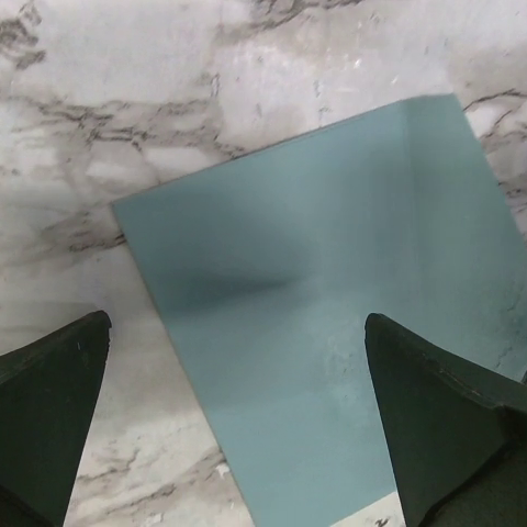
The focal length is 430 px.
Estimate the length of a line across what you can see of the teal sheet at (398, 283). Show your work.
Physical size ~ 16.7 cm
Edge pixels: (190, 378), (516, 231)
Apparent size = sqrt((516 - 190)**2 + (378 - 231)**2) = 358 px
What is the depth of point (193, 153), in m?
0.14
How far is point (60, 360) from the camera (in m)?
0.11
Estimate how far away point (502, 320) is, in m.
0.23
